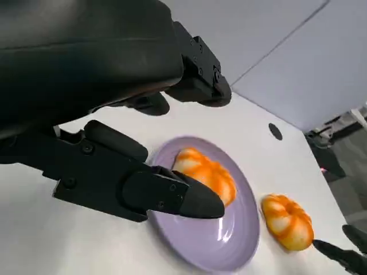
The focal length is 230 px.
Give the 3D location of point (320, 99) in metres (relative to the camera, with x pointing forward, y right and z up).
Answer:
(0.636, 0.379, 0.110)

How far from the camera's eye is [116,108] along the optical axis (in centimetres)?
33.9

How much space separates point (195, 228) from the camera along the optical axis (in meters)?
0.31

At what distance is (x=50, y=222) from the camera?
0.22 m

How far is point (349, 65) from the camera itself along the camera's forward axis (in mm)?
539

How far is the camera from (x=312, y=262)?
418 millimetres

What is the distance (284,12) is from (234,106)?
224 millimetres

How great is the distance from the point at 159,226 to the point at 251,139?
34.1 centimetres

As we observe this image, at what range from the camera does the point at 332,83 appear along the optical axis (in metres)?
0.58

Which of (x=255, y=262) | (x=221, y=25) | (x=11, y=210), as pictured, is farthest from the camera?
(x=221, y=25)

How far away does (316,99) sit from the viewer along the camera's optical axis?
2.086ft

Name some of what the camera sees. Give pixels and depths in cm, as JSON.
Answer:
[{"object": "plate", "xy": [197, 248], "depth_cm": 29.0}]

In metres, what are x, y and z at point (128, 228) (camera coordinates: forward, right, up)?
(0.258, -0.067, -0.103)

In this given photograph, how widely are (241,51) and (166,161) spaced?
324 millimetres

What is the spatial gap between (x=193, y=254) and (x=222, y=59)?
1.365 ft

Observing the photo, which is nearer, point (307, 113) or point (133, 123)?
point (133, 123)

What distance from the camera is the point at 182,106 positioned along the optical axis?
443mm

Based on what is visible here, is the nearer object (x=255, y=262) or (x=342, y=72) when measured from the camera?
(x=255, y=262)
